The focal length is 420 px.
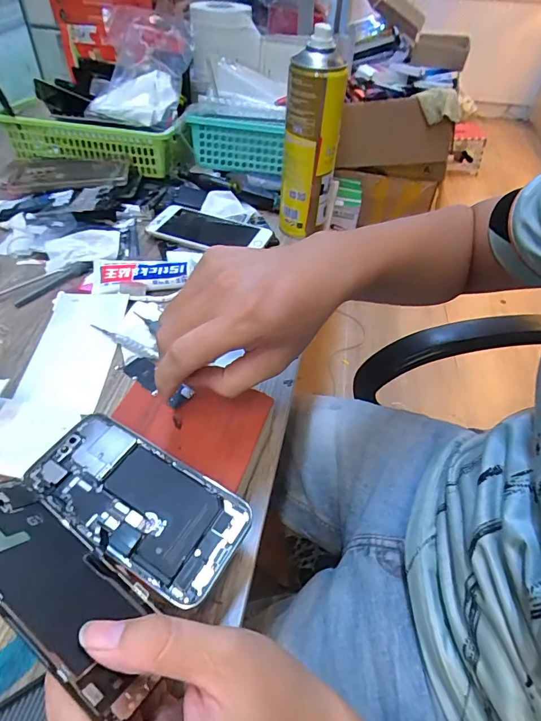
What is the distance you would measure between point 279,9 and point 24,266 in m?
1.188

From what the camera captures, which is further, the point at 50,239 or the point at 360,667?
the point at 50,239

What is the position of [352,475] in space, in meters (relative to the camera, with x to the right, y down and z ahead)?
(0.099, 0.138, 0.510)

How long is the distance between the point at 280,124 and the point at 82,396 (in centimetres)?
46.4

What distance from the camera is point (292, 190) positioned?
20.91 inches

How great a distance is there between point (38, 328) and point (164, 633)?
0.357 metres

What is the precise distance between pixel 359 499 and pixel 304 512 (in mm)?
80

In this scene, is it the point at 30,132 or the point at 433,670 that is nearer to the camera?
the point at 433,670

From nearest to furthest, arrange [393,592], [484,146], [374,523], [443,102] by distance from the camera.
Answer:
[393,592]
[374,523]
[443,102]
[484,146]

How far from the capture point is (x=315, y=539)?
0.541 meters

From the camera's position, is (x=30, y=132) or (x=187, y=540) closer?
(x=187, y=540)

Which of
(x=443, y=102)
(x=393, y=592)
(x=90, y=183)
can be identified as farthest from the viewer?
(x=443, y=102)

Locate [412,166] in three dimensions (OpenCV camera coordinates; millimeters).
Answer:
(550, -751, 1645)

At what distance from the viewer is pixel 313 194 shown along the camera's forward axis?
20.88 inches

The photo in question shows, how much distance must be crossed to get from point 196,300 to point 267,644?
19.6cm

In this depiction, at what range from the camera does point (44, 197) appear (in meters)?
0.573

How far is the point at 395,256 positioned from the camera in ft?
1.180

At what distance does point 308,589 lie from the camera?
452mm

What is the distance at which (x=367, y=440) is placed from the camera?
0.526 meters

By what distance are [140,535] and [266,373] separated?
0.427ft

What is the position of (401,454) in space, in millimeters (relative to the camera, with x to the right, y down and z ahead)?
(158, 114, 512)

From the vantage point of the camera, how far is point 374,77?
4.939 feet

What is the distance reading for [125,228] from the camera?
565 mm
